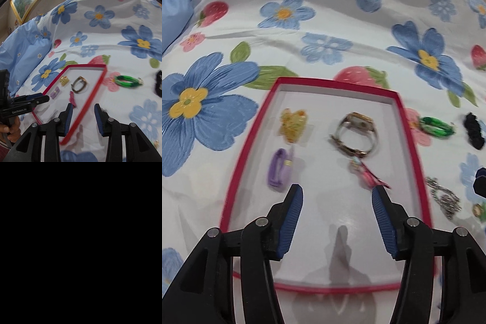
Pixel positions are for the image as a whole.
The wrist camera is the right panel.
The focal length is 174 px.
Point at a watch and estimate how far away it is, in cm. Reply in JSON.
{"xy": [356, 135], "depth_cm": 24.9}
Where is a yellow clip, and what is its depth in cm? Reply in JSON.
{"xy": [292, 125], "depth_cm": 21.8}
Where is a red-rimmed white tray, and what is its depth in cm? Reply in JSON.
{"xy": [409, 142], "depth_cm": 23.1}
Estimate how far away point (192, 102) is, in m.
0.217
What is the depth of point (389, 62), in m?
0.363
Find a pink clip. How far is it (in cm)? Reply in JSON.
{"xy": [368, 173], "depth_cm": 19.9}
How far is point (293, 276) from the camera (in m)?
0.130
